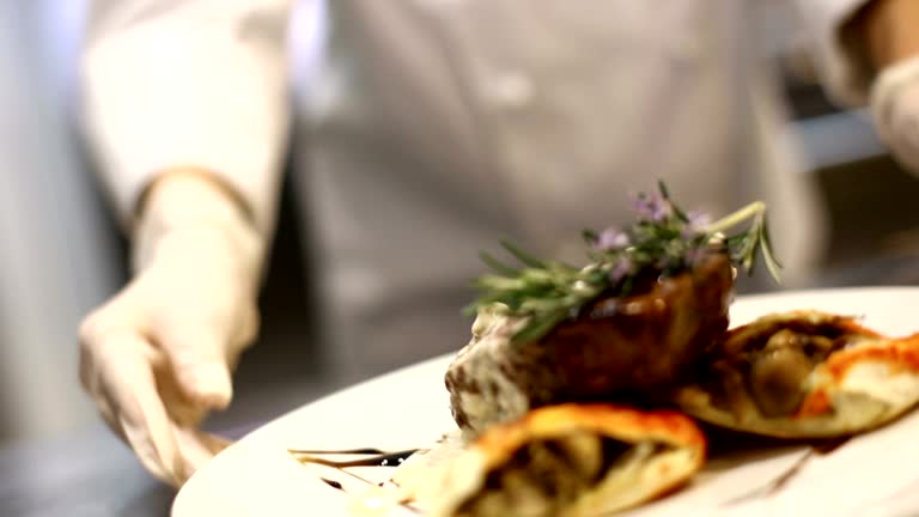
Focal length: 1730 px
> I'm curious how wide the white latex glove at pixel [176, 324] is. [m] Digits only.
0.091
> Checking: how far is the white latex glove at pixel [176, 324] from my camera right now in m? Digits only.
0.996
